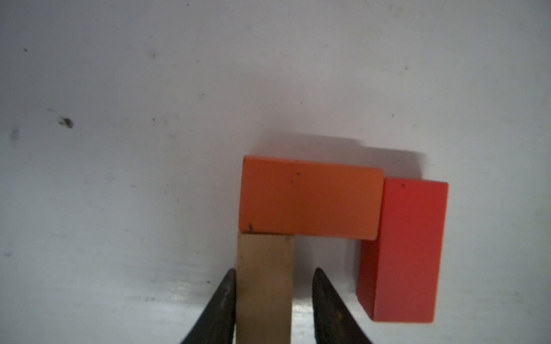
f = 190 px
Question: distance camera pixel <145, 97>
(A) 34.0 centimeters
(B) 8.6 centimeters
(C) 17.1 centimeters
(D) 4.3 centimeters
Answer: B

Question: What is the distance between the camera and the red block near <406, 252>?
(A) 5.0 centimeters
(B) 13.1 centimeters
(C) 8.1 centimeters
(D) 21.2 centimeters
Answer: C

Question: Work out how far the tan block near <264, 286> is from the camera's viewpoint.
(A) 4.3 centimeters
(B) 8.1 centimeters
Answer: B

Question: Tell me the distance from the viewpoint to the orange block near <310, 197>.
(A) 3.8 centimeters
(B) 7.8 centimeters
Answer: B

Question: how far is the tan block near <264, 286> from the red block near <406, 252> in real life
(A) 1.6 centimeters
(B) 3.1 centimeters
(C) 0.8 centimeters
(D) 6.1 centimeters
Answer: D

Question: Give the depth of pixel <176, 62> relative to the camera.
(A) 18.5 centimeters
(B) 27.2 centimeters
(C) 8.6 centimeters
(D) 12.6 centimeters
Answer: C

